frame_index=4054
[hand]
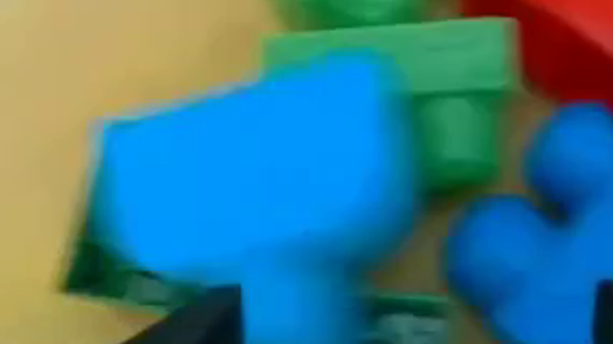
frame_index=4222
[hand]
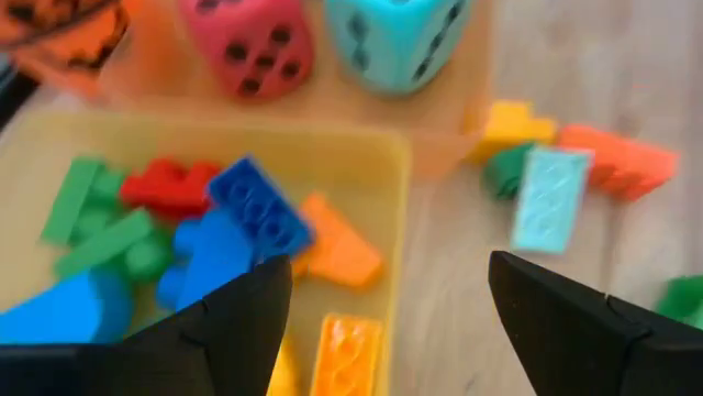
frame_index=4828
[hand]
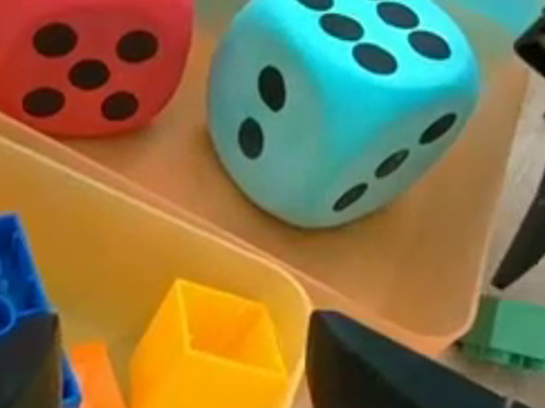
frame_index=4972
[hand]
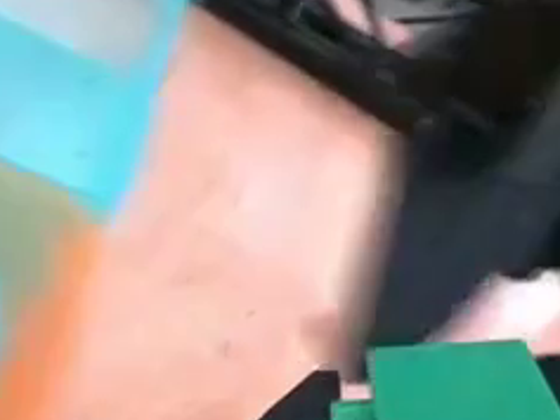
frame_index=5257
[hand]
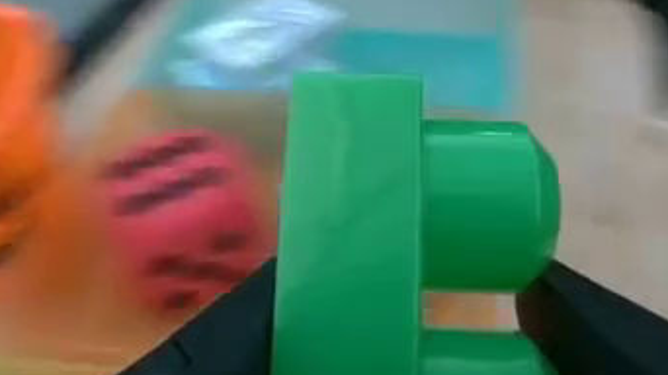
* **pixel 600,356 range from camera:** 7.7 centimetres
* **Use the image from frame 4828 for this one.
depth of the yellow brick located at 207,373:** 19.7 centimetres
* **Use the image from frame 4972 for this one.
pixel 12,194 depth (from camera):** 22.1 centimetres
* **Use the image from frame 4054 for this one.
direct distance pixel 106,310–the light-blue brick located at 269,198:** 8.4 centimetres
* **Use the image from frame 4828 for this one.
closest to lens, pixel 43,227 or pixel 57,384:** pixel 57,384
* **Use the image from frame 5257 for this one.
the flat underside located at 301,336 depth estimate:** 7.6 centimetres
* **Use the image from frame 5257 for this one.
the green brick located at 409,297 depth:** 7.6 centimetres
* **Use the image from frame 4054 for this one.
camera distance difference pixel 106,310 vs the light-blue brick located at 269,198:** 5.9 centimetres
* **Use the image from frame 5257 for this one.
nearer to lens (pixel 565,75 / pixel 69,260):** pixel 69,260
